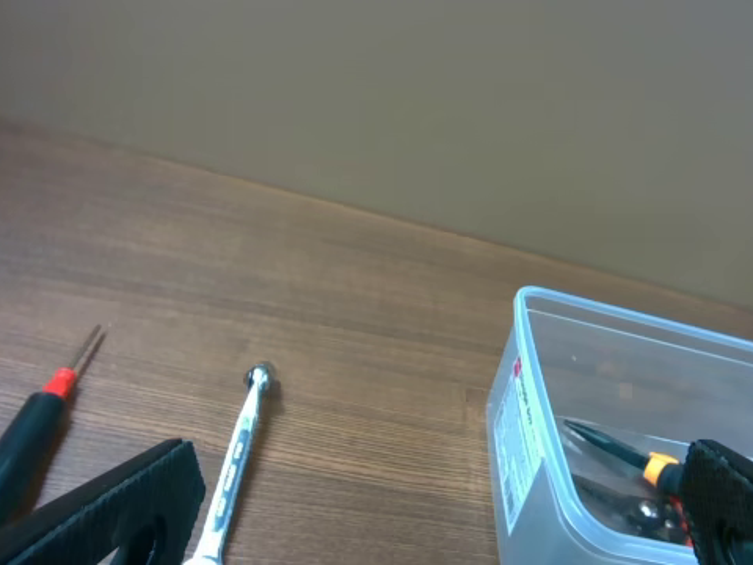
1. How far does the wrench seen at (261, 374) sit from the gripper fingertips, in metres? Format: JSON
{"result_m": 0.247}
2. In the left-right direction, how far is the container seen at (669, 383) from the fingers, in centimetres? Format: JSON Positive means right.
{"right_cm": 16.4}
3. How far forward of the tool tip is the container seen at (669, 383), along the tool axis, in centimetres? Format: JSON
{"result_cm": 23.3}
